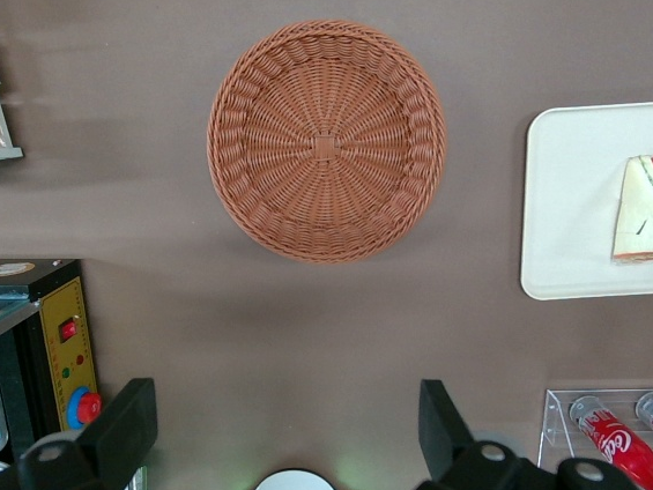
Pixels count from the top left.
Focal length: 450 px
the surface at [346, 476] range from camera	73.5cm.
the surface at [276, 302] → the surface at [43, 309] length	30.1cm.
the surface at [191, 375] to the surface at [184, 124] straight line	37.6cm.
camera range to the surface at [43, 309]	55.8cm.
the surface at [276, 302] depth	66.1cm.
